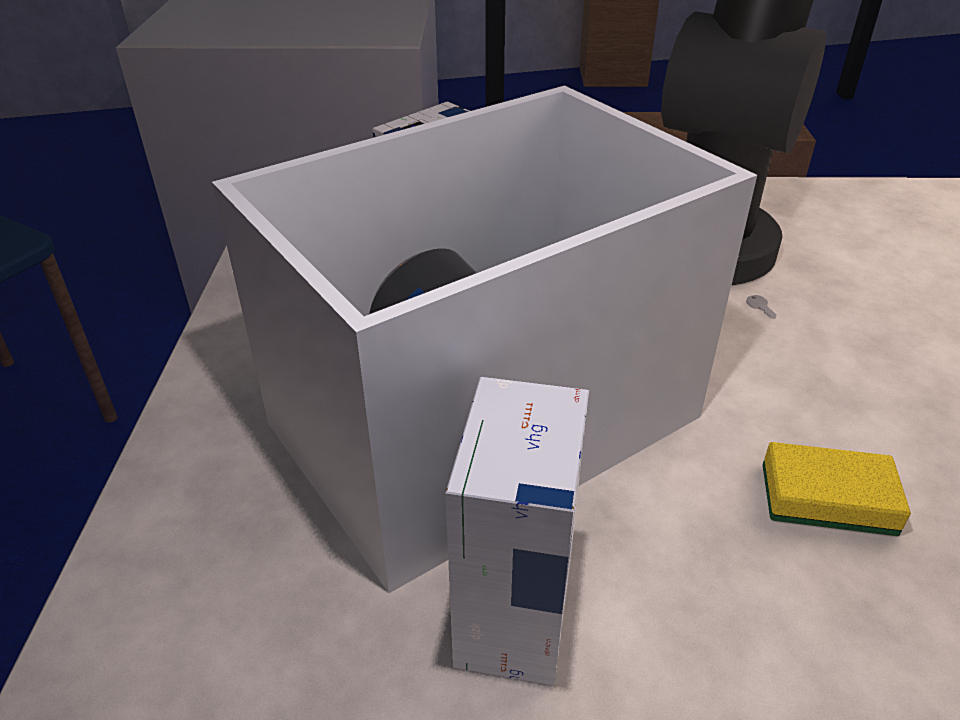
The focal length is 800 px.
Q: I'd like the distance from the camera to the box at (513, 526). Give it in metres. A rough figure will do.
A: I'd estimate 0.40 m.
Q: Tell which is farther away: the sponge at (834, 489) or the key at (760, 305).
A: It would be the key.
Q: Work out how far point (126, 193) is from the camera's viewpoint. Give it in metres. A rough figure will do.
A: The camera is 2.65 m from point (126, 193).
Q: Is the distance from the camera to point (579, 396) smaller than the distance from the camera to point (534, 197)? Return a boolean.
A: true
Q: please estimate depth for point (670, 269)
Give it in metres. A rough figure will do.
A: Estimated at 0.53 m.
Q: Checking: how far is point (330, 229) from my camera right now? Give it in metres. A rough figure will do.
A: Point (330, 229) sits about 0.59 m away.
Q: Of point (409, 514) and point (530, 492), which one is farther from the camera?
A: It would be point (409, 514).
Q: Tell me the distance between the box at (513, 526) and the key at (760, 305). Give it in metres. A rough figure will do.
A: 0.49 m
